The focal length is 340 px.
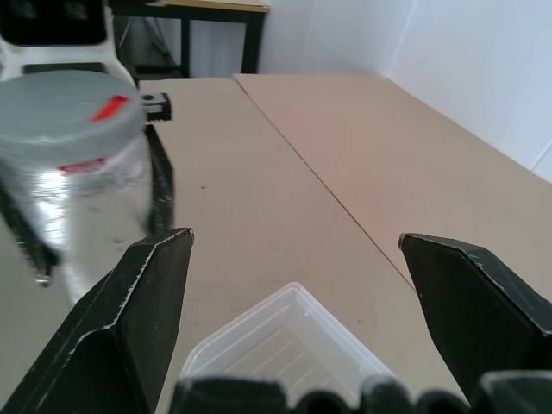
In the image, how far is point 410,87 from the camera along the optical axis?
32.01 inches

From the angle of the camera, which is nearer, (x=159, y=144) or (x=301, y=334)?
(x=159, y=144)

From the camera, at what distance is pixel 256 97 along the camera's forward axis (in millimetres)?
644

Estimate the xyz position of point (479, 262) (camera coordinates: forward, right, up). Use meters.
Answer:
(0.071, 0.043, -0.011)

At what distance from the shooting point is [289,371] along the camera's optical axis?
0.248m

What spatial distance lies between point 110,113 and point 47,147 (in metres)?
0.021

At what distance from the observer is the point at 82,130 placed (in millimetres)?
94

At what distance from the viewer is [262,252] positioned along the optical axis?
341 mm

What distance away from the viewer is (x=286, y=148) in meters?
0.513

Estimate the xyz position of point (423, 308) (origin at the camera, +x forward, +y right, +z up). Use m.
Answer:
(0.091, 0.040, -0.027)

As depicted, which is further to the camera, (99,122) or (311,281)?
(311,281)

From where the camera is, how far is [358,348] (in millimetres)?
243

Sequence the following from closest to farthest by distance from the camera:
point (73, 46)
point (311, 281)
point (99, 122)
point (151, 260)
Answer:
point (151, 260) → point (99, 122) → point (73, 46) → point (311, 281)

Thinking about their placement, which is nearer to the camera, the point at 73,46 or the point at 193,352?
the point at 73,46

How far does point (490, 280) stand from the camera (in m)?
0.067

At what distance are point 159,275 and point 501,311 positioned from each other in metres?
0.069

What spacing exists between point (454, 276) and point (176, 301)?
67mm

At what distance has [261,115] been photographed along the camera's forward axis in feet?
1.927

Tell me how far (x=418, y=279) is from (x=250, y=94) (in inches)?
24.02

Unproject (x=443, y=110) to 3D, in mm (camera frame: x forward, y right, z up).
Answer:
(752, 378, 216)

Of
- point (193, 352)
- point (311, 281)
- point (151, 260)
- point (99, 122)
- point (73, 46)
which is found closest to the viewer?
point (151, 260)

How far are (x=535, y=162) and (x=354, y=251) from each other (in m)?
0.472

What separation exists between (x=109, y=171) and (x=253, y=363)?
0.635ft
